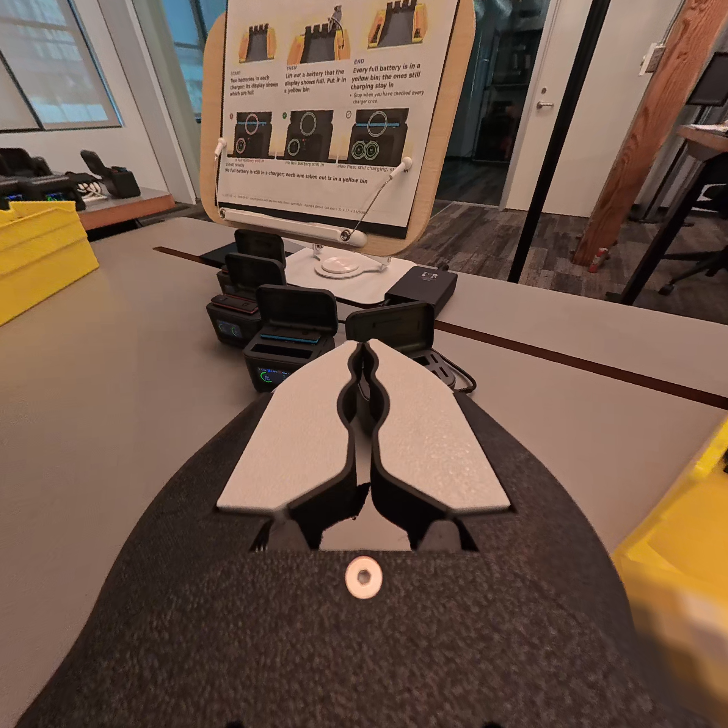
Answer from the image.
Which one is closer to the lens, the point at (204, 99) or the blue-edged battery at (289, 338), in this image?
the blue-edged battery at (289, 338)
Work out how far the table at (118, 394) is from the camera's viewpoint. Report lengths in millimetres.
301 mm
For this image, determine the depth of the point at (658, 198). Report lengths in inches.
116.7 in
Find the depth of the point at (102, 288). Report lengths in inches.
18.9 in
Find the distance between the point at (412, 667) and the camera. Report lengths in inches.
1.6 in
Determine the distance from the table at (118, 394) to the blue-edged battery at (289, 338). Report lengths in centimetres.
18.5 cm
